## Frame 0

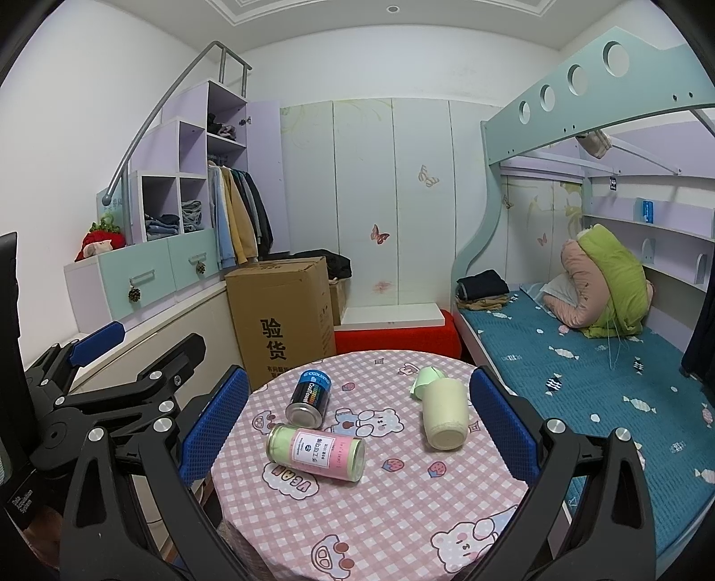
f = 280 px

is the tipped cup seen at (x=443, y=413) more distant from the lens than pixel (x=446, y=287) no
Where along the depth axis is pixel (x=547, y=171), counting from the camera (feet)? 5.0 feet
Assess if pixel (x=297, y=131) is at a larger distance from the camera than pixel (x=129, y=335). yes
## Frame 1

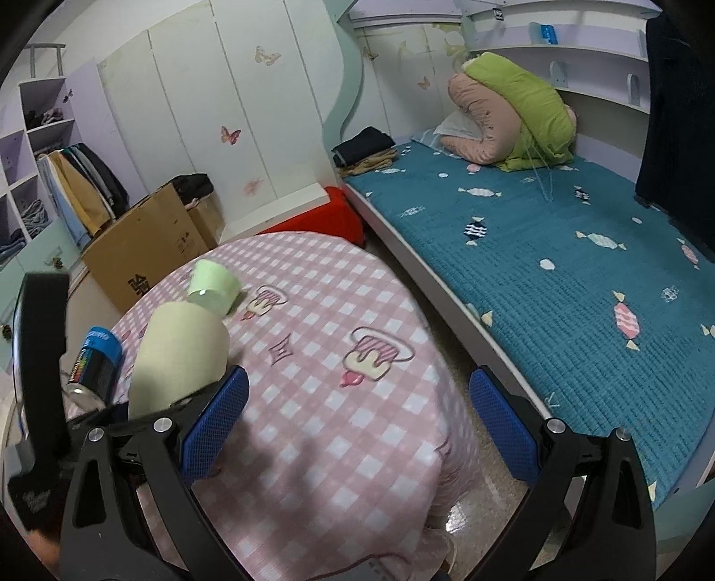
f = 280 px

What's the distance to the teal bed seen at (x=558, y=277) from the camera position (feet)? 1.7 feet
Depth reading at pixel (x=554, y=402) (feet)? 1.1 feet
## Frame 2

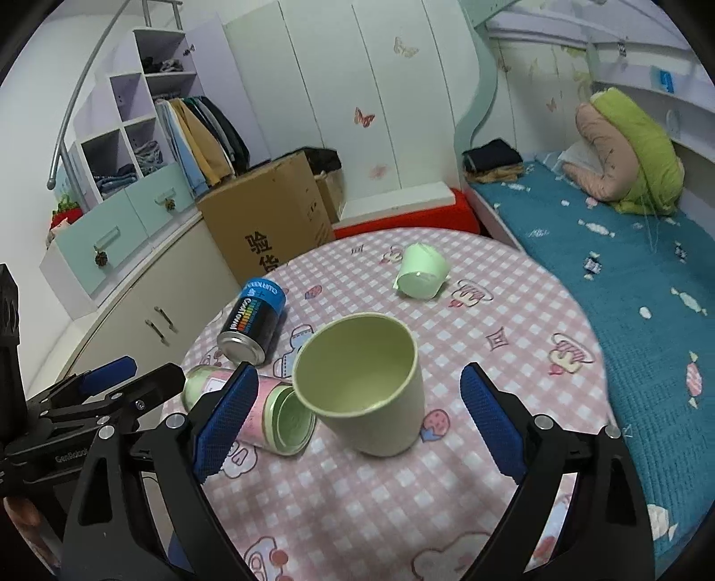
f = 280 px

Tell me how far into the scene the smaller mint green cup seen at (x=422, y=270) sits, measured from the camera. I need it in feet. 1.0 feet
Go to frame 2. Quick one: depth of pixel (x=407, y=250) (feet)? 1.1 feet
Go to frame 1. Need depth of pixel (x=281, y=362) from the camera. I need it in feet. 0.7 feet
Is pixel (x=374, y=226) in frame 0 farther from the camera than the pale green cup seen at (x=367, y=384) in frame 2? yes
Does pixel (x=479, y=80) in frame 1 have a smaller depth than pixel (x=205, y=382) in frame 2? no
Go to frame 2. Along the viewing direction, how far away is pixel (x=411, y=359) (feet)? 0.6 feet
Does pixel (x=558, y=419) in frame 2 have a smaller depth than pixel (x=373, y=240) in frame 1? yes
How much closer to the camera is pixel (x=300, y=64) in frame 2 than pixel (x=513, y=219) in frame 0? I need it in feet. 1.7 feet
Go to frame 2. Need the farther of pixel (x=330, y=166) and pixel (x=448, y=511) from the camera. pixel (x=330, y=166)
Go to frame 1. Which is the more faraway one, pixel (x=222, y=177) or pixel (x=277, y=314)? pixel (x=222, y=177)
